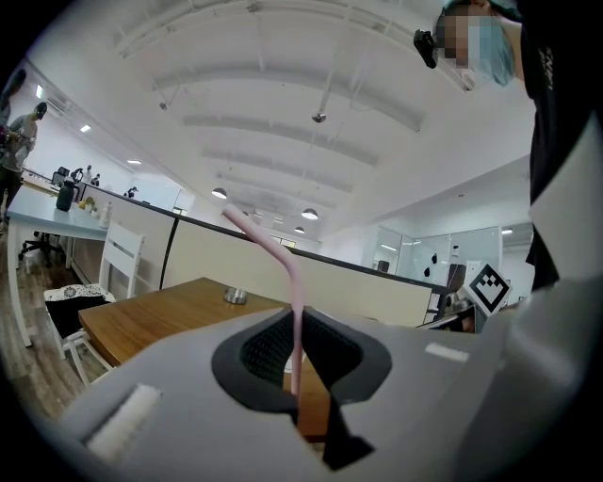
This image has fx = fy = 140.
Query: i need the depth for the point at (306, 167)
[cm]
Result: 395 centimeters
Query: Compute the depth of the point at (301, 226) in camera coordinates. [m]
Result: 6.89 meters
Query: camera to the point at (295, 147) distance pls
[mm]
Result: 3353 millimeters
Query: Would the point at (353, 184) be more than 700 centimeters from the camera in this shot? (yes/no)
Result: no
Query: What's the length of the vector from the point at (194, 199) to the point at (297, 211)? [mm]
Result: 4294 millimeters
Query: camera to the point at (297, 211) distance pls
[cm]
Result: 641 centimeters
